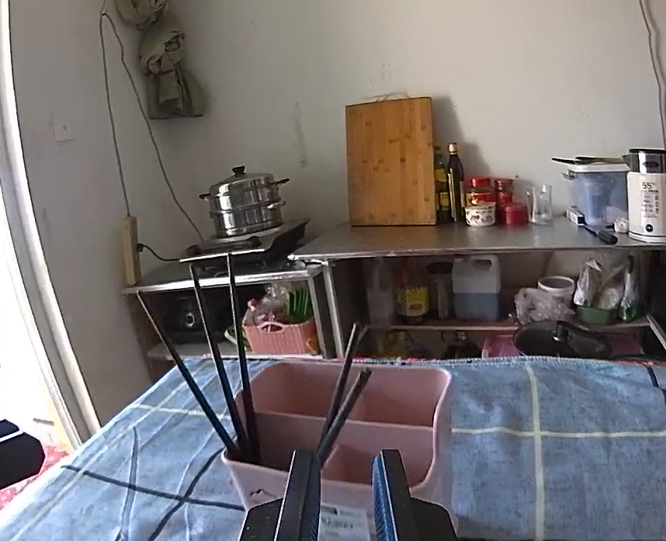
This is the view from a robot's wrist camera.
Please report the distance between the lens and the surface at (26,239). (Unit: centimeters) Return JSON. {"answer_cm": 125.4}
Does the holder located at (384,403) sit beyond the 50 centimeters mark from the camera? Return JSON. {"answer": false}
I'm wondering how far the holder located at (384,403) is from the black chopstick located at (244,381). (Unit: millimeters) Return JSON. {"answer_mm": 103}
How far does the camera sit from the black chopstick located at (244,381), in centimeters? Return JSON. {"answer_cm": 33.3}
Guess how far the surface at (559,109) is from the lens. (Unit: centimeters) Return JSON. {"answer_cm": 139.9}
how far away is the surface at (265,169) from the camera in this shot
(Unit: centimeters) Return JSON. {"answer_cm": 179.6}
